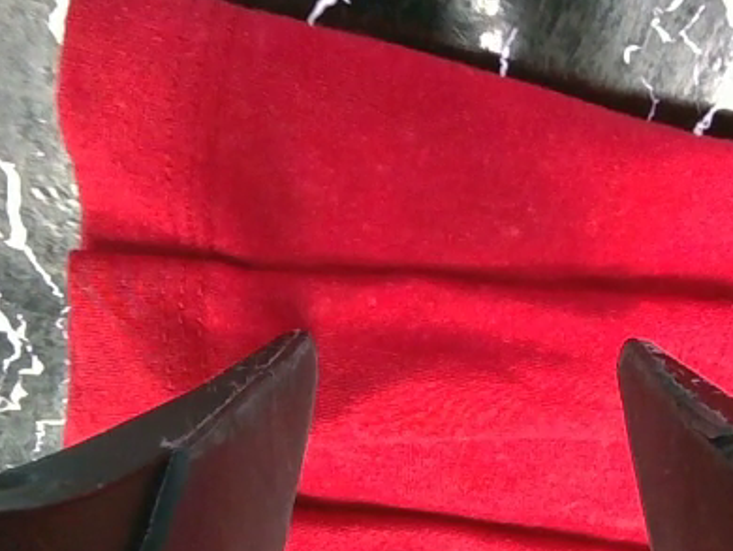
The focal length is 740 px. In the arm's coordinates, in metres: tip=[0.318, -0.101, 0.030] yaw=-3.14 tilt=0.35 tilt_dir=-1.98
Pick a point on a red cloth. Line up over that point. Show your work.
Red cloth: pixel (470, 232)
Where the gripper would land: (463, 341)
Offset right in the image ≈ 0.002 m
Offset up in the image ≈ 0.025 m
Image right, in the arm's axes = (cos(yaw), sin(yaw)) = (cos(-3.14), sin(-3.14)) = (-1.000, -0.002)
Image up, in the arm's axes = (-sin(yaw), cos(yaw)) = (0.002, -1.000)
Move = offset right · image right + offset up · image up = 0.002 · (-1.000, -0.002) + 0.025 · (0.002, -1.000) = (-0.002, -0.025) m
New position = tip + move = (0.318, -0.101) + (-0.002, -0.025) = (0.316, -0.126) m
Length of the move = √((-0.002)² + (-0.025)²) = 0.025 m
Lined up before the move (within 0.02 m)? 0.025 ≥ 0.02, so no
